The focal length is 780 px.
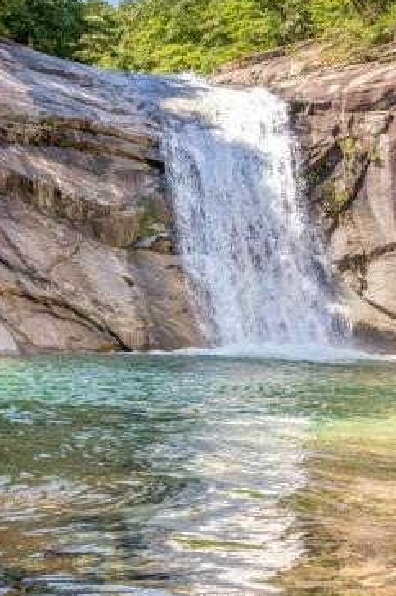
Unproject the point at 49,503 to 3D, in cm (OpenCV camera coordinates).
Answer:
(-93, 128, 506)

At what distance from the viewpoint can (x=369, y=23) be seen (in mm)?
25209

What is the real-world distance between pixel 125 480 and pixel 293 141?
18276mm

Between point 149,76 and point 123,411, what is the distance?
19.0 metres

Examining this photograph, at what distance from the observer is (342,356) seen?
18546mm

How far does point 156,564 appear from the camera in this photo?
398cm

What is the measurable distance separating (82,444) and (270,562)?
332cm

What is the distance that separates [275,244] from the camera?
70.1 ft

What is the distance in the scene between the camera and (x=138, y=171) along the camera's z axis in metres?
20.1

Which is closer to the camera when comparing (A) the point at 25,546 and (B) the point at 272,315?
(A) the point at 25,546

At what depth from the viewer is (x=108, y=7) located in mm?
52663

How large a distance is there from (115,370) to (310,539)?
921 centimetres

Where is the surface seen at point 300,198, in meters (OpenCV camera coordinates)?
(2.93, -2.84, 22.20)

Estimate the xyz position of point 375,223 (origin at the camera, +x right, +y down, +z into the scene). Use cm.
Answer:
(491, -206, 2143)

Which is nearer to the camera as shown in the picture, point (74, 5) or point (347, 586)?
point (347, 586)

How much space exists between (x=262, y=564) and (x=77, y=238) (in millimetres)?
15019

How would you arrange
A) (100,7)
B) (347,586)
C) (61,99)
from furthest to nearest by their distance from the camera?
(100,7), (61,99), (347,586)

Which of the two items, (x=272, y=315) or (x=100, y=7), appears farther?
(x=100, y=7)

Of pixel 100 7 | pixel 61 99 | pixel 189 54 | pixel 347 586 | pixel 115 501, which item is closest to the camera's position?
pixel 347 586

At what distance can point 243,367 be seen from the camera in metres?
14.5

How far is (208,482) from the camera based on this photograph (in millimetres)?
5646

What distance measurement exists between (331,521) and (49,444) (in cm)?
309

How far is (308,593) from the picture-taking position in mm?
3560
